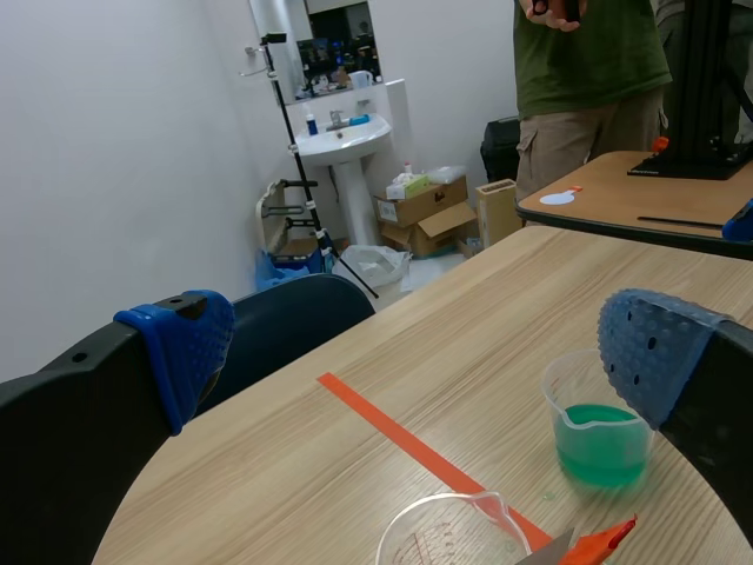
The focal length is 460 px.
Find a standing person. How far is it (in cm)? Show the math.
Pixel: (590, 71)
Edge pixels: (517, 101), (661, 97)
Size in pixels = √((661 − 517)² + (101 − 97)²) = 144 px
Real size ≈ 35.3 cm
Distance = focal length × real size / size in pixels = 460 × 35.3 / 144 = 112.8 cm
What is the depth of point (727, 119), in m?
0.913
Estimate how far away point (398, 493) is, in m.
0.424
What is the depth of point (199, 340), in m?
0.099
